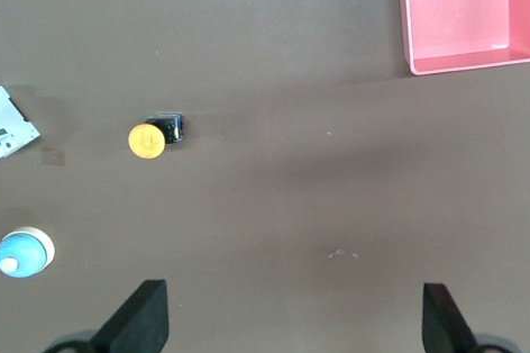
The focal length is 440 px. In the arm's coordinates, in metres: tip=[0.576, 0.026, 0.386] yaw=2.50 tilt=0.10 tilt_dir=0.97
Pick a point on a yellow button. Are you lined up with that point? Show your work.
Yellow button: pixel (147, 139)
Spot straight below the gripper: (314, 114)
Gap right in the picture ≈ -0.179 m
Gap up in the picture ≈ -0.010 m
Picture right, in the arm's axes = (cos(yaw), sin(yaw)) = (cos(2.50), sin(2.50)) = (-0.801, 0.598)
Picture up, in the arm's axes = (-sin(yaw), cos(yaw)) = (-0.598, -0.801)
Move = gap right * picture right + gap up * picture up = -0.179 * (-0.801, 0.598) + (-0.010) * (-0.598, -0.801) = (0.149, -0.099) m
Target = tip + move = (0.576, 0.026) + (0.149, -0.099) = (0.725, -0.073) m
Distance to move = sqrt(0.149^2 + (-0.099)^2) = 0.179 m
Lined up (within 0.02 m)? 0.179 >= 0.02, so no
